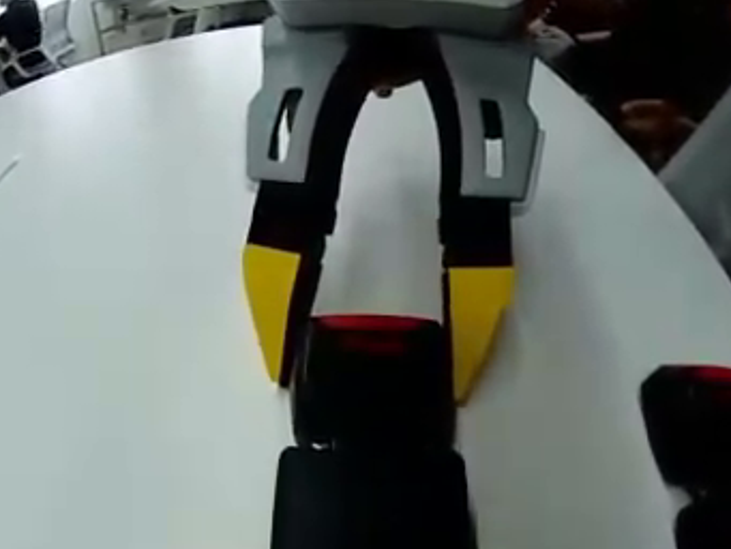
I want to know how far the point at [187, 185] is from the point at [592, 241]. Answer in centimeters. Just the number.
23.9
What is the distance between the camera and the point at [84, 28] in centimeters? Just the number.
332.8
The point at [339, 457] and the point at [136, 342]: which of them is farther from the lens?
point at [136, 342]
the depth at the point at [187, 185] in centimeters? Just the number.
26.4
